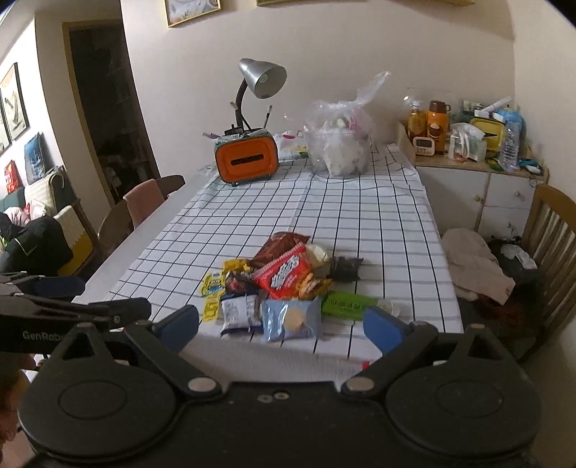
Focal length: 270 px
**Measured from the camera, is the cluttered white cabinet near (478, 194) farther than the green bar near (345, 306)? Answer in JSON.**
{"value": true}

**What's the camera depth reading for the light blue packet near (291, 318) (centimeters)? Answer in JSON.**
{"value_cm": 36.3}

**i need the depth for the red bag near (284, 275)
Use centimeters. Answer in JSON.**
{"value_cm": 41.5}

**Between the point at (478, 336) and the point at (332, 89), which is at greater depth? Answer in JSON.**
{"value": "point at (332, 89)"}

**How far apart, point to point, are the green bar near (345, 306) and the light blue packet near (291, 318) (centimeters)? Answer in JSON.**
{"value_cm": 8.1}

